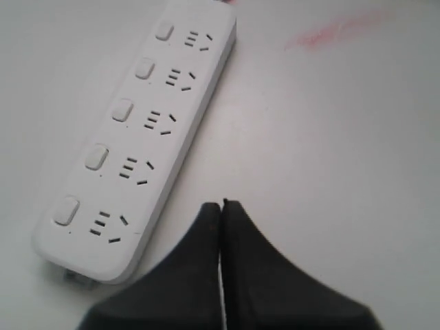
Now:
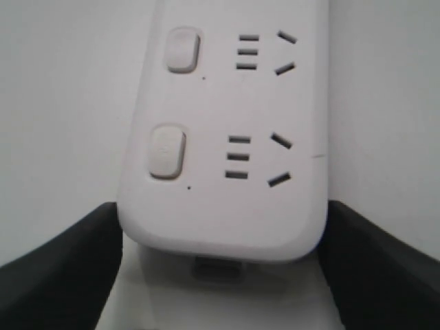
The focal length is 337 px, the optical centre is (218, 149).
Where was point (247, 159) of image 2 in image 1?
[103, 225]
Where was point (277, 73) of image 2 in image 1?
[138, 183]
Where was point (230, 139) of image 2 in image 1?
[100, 213]
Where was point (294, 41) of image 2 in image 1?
[153, 168]
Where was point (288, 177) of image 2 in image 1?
[119, 240]
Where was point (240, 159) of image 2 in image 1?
[100, 224]
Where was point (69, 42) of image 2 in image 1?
[47, 122]
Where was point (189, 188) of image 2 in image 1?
[70, 232]
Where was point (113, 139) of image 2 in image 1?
[51, 189]
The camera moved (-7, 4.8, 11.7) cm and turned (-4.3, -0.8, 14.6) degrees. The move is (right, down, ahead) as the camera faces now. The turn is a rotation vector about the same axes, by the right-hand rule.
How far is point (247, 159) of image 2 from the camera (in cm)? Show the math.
Match in image 1: (103, 225)
Lens distortion: small
Without the rotation = (103, 225) rotated by (4.3, 0.8, -14.6) degrees = (129, 224)
Parallax in x = 129 - 247 = -118 px
Pixels from centre = 129 - 218 = -89 px
Depth = (focal length × move right - pixels from centre × move ahead) / parallax = (337 × (-7) - (-89) × 11.7) / (-118) = (-2359 - (-1041.3)) / (-118) = -1317.7 / (-118) = 11.2 cm
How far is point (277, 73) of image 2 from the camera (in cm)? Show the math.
Match in image 1: (138, 183)
Lens distortion: small
Without the rotation = (138, 183) rotated by (4.3, 0.8, -14.6) degrees = (151, 176)
Parallax in x = 151 - 277 = -126 px
Pixels from centre = 151 - 218 = -67 px
Depth = (focal length × move right - pixels from centre × move ahead) / parallax = (337 × (-7) - (-67) × 11.7) / (-126) = (-2359 - (-783.9)) / (-126) = -1575.1 / (-126) = 12.5 cm
